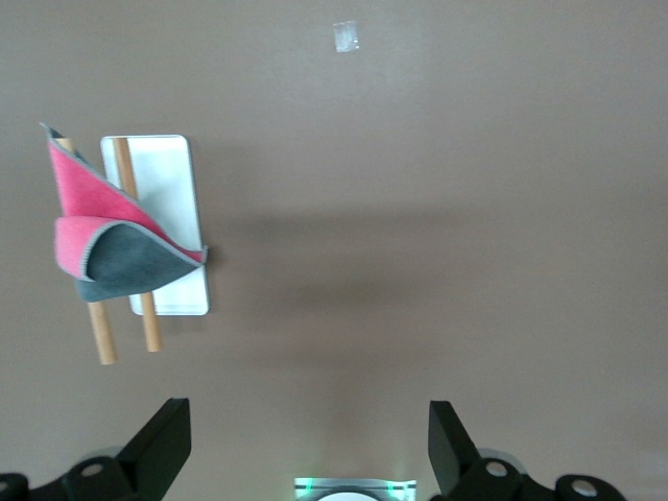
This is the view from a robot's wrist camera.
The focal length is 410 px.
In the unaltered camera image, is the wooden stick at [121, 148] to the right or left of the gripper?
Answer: left
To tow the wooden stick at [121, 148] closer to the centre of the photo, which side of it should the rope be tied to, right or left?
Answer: right
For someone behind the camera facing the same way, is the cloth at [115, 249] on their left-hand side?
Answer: yes
